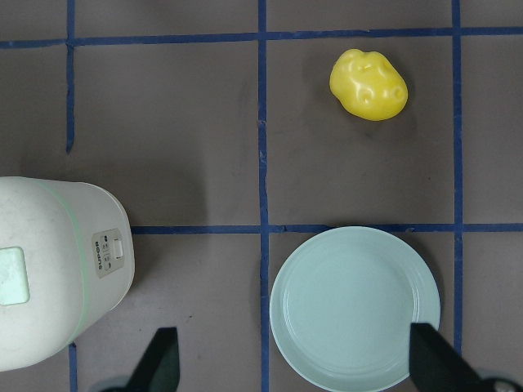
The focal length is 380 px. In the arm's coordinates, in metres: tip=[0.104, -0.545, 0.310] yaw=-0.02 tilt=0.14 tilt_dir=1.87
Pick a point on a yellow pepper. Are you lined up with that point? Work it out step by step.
Yellow pepper: at (365, 82)
Where the gripper would land: (285, 252)
Offset right in the image ≈ 0.093 m
Offset up in the image ≈ 0.197 m
Image right, in the arm's axes = (cos(yaw), sin(yaw)) = (cos(-0.02), sin(-0.02)) = (1.000, -0.020)
Image up, in the arm's axes = (-sin(yaw), cos(yaw)) = (0.020, 1.000)
Move = offset right * image right + offset up * image up = 0.093 * (1.000, -0.020) + 0.197 * (0.020, 1.000) = (0.097, 0.195) m
Target = tip + move = (0.104, -0.545) + (0.097, 0.195) = (0.201, -0.350) m
Distance to move = sqrt(0.097^2 + 0.195^2) = 0.218 m
Lined up (within 0.02 m)? 0.218 >= 0.02, so no
